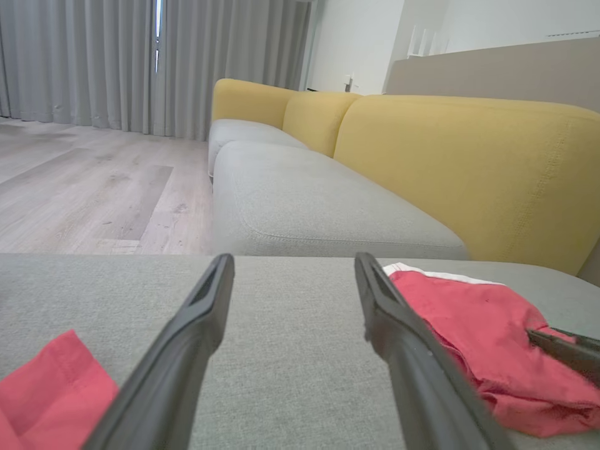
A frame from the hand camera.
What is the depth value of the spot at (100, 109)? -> 3.031 m
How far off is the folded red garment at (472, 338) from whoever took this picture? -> 0.238 m
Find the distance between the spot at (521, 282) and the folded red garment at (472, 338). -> 0.308 m
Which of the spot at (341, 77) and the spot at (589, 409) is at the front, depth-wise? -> The spot at (589, 409)
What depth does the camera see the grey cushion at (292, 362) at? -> 0.224 m
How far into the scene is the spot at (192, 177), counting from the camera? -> 2.006 m
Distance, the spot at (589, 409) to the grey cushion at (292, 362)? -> 0.210 m
